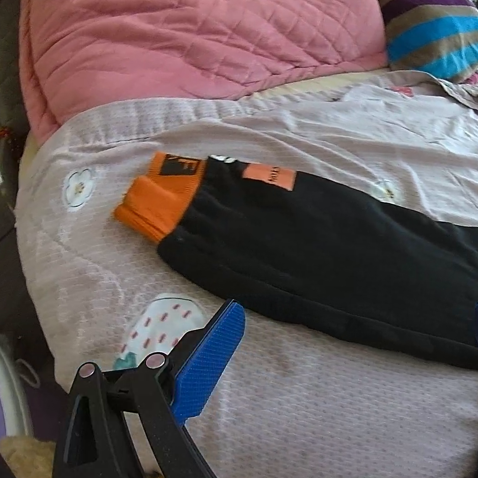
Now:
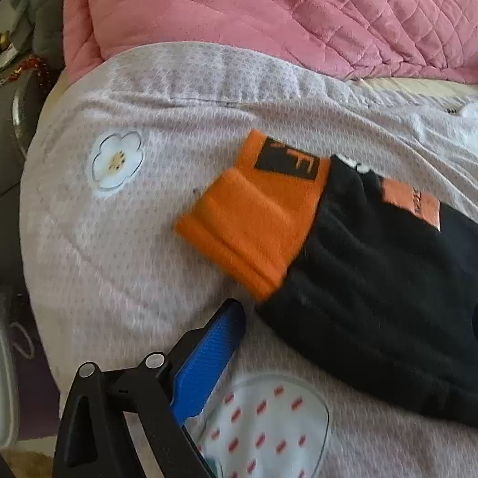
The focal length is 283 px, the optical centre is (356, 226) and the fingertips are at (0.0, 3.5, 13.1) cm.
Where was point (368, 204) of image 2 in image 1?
[232, 181]
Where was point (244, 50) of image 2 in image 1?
[148, 99]
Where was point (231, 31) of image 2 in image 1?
[139, 87]
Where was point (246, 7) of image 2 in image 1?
[148, 64]
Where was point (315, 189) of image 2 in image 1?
[195, 179]
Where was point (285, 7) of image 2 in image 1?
[177, 55]
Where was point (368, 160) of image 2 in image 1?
[239, 154]
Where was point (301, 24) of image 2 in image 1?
[192, 65]
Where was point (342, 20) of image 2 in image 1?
[225, 51]
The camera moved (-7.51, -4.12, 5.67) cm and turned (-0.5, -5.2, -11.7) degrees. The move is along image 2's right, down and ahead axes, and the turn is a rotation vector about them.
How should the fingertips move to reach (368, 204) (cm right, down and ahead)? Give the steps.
Match in image 1: (232, 181)
Lens distortion: too large to triangulate
Estimated depth ~ 15.1 cm
Right of the camera = (x - centre x) * depth / focal length = (368 - 356) * 15.1 / 283 = 0.6 cm
Down from the camera = (y - centre y) * depth / focal length = (204 - 226) * 15.1 / 283 = -1.2 cm
From the fingertips = (right, down, depth) - fingertips = (0.6, -1.2, 15.1) - (0.0, 3.5, 13.1) = (0.6, -4.7, 2.0) cm
Is that point where the fingertips would close? no
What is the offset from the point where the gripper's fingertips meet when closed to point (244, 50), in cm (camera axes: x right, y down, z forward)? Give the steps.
Match in image 1: (148, 99)
Lens distortion: too large to triangulate
Estimated depth ~ 15.1 cm
Right of the camera ~ -7.5 cm
Down from the camera ~ -11.7 cm
From the fingertips = (right, down, depth) - fingertips = (-7.5, -11.7, 15.1) - (0.0, 3.5, 13.1) = (-7.5, -15.2, 2.0) cm
Is that point where the fingertips would close? no
